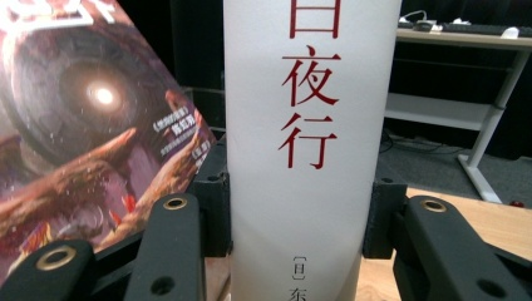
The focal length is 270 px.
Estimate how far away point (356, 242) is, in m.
0.08
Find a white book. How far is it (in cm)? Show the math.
Position in the image: (310, 144)
Edges: (227, 150), (378, 150)
Apparent size = 378 - 227 = 151 px
True size ≈ 4.1 cm
Depth = focal length × true size / apparent size = 270 × 4.1 / 151 = 7.3 cm
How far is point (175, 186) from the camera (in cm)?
19.7
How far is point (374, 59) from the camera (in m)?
0.06
